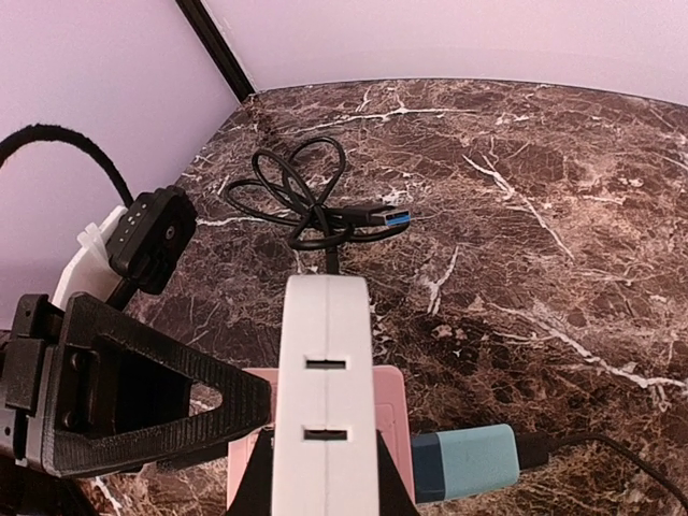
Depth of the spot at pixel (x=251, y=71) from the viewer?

Approximately 67.4 centimeters.

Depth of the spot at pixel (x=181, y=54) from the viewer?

Approximately 58.1 centimeters.

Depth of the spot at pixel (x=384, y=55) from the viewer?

Approximately 52.2 centimeters.

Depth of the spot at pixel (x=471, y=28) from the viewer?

Approximately 41.6 centimeters.

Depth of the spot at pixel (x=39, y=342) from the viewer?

Approximately 9.8 centimeters.

